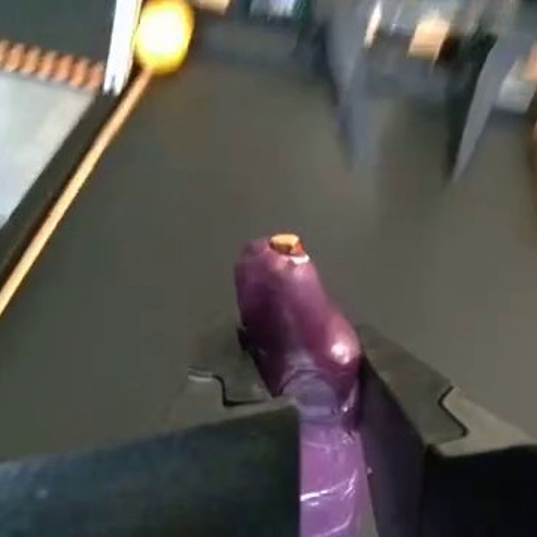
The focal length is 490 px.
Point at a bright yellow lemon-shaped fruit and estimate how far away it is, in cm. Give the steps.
Pixel: (166, 24)
Edge pixels: (134, 37), (190, 37)
Apparent span = 190 − 134 = 56 px
Actual span ≈ 5.9 cm
Distance = focal length × actual span ÷ apparent span = 490 × 5.9 ÷ 56 = 51.6 cm
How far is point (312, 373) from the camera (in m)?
0.091
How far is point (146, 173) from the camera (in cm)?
45.4
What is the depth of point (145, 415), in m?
0.319
